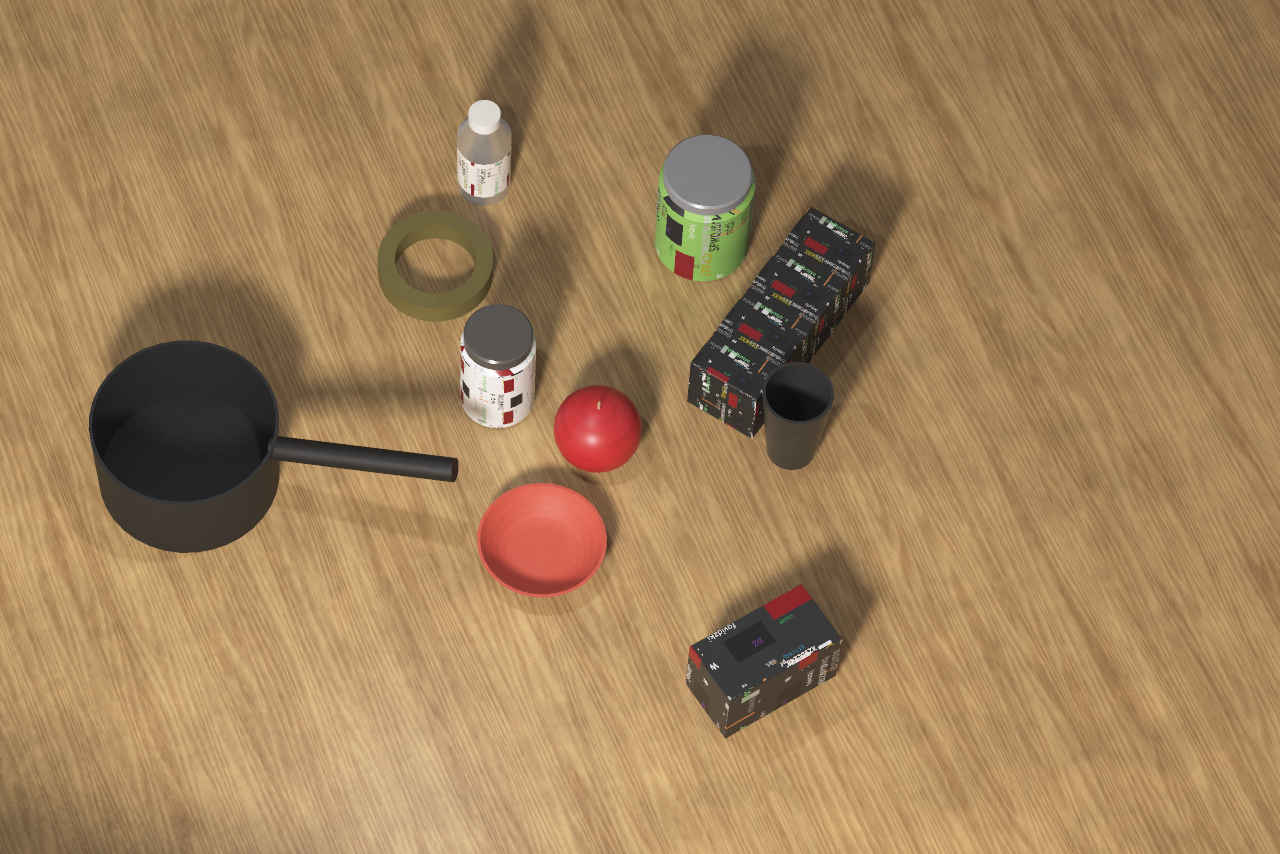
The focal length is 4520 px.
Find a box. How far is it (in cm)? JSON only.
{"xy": [763, 661], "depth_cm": 396.8}
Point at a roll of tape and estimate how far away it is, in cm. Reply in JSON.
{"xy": [430, 230], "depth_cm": 425.0}
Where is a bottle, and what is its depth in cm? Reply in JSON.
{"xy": [484, 155], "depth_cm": 421.0}
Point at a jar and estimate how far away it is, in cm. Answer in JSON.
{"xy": [497, 366], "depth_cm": 406.5}
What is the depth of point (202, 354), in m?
4.100
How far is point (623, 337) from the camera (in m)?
4.216
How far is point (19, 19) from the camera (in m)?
4.370
